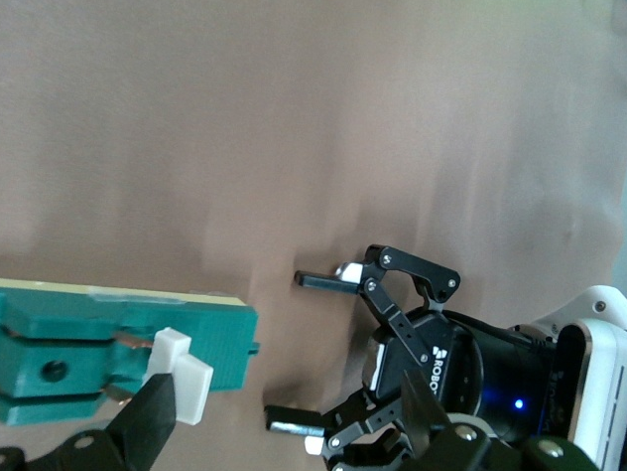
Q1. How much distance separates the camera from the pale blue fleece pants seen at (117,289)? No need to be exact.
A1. not in frame

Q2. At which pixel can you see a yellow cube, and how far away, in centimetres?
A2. not in view

